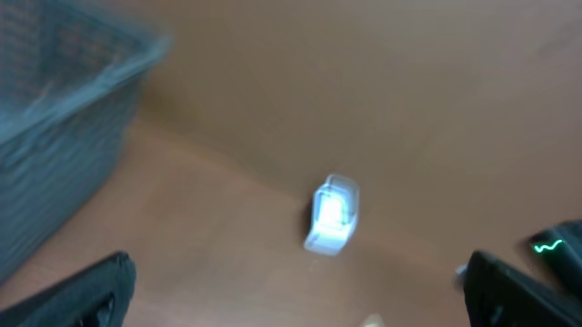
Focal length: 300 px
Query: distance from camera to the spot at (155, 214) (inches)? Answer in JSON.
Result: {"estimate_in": 21.1}
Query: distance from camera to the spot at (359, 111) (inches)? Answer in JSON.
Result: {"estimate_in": 25.8}
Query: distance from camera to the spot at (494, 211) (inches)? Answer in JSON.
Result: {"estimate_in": 29.2}
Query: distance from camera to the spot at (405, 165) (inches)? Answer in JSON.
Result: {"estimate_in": 27.9}
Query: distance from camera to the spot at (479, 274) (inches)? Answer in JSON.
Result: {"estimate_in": 3.5}
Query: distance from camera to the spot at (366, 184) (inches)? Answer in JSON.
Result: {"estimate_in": 29.6}
